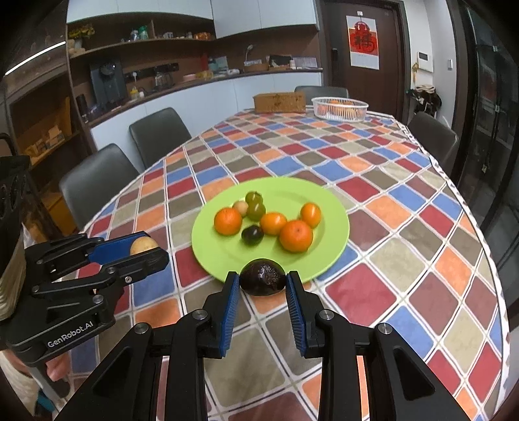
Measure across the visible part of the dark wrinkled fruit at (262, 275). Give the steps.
Physical size: about 2.4 cm
Edges: (262, 258), (262, 296)
Apparent size = 296 - 258 = 38 px
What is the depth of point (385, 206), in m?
0.299
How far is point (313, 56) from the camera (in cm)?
147.6
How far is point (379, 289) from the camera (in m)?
0.196
